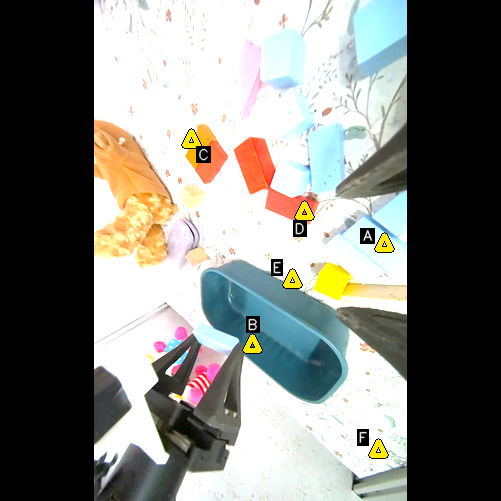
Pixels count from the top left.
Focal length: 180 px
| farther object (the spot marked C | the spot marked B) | the spot marked B |
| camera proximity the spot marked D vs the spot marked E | the spot marked D |
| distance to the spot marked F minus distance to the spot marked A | 13.5 centimetres |
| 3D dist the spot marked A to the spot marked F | 39.2 centimetres |
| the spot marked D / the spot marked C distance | 22.6 centimetres |
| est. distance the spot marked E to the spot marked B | 16.7 centimetres |
